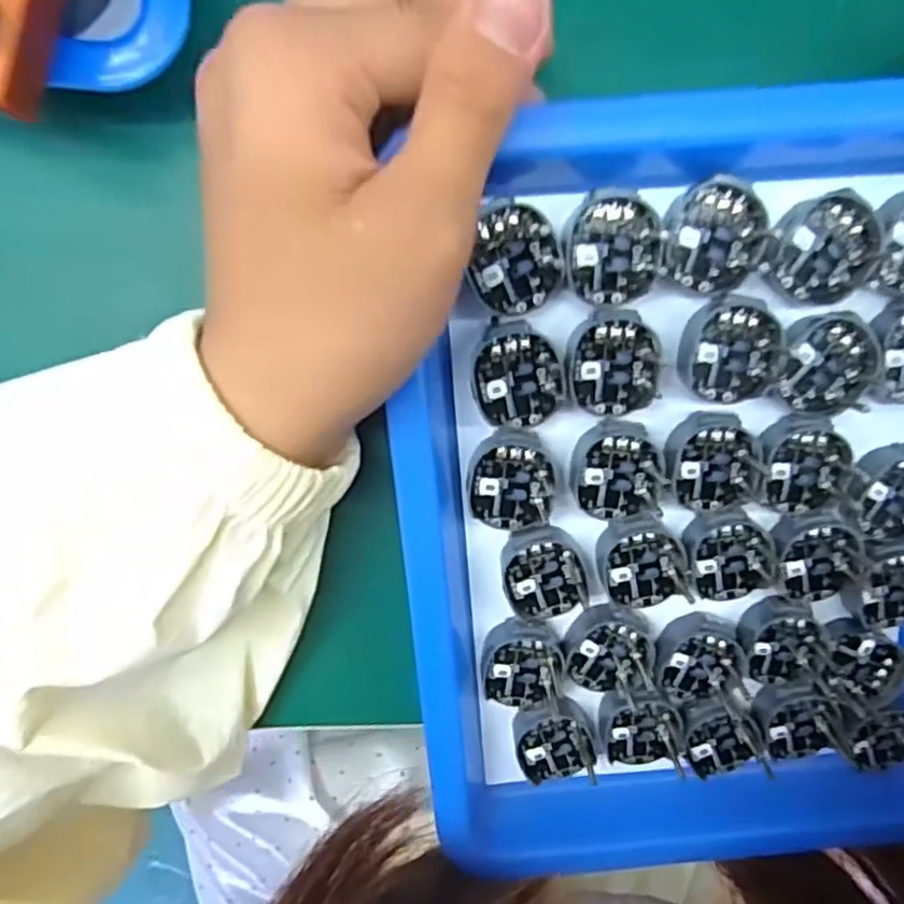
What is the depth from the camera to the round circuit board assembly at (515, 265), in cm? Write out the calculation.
Edge pixels: (512, 200), (512, 316)
Physical size across the line of sight ≈ 3.1 cm
Size in the image = 316 - 200 = 116 px
Focal length ≈ 760 px
Depth = focal length · physical size / size in the image = 760 · 3.1 / 116 = 20.3 cm
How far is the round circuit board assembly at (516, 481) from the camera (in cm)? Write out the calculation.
Edge pixels: (512, 430), (512, 533)
Physical size across the line of sight ≈ 3.0 cm
Size in the image = 533 - 430 = 103 px
Depth = focal length · physical size / size in the image = 760 · 3.0 / 103 = 22.1 cm
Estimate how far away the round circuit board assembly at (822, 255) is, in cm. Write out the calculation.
Edge pixels: (767, 249), (881, 249)
Physical size across the line of sight ≈ 3.0 cm
Size in the image = 881 - 767 = 114 px
Depth = focal length · physical size / size in the image = 760 · 3.0 / 114 = 20.0 cm
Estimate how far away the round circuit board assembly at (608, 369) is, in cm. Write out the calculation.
Edge pixels: (613, 311), (613, 416)
Physical size across the line of sight ≈ 2.9 cm
Size in the image = 416 - 311 = 105 px
Depth = focal length · physical size / size in the image = 760 · 2.9 / 105 = 21.0 cm
